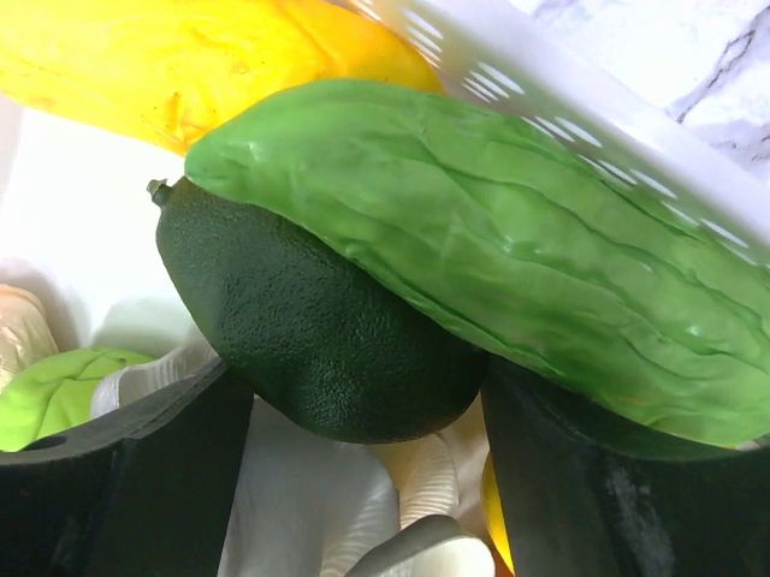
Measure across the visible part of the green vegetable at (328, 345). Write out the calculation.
Real span ≈ 8.1 cm
Opposite edges: (157, 229), (446, 425)
Span in the image = sqrt((446 - 157)^2 + (425 - 229)^2) = 349 px
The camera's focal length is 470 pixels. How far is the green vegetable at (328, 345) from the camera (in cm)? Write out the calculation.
Depth = focal length * real span / span in the image = 470 * 8.1 / 349 = 10.9 cm
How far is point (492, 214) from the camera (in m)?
0.088
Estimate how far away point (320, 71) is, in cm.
10.3
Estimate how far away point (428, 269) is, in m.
0.090
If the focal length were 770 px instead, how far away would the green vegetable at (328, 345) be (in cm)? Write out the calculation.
Depth = focal length * real span / span in the image = 770 * 8.1 / 349 = 17.9 cm
